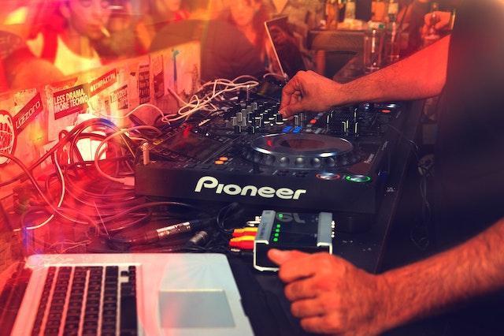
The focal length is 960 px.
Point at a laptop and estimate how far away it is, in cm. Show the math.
Pixel: (284, 46)
Endpoints: (275, 18), (294, 74)
Size in the image = √((294 - 275)² + (74 - 18)²) = 59 px
True size ≈ 16.3 cm
Distance from the camera = focal length × true size / size in the image = 960 × 16.3 / 59 = 265.2 cm
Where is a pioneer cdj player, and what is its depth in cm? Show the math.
Pixel: (277, 158)
Endpoints: (135, 166), (390, 149)
Size in the image = √((390 - 135)² + (166 - 149)²) = 256 px
True size ≈ 43.6 cm
Distance from the camera = focal length × true size / size in the image = 960 × 43.6 / 256 = 163.5 cm
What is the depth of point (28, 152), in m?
1.775
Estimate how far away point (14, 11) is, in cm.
183.9
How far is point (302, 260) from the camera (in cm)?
134.2
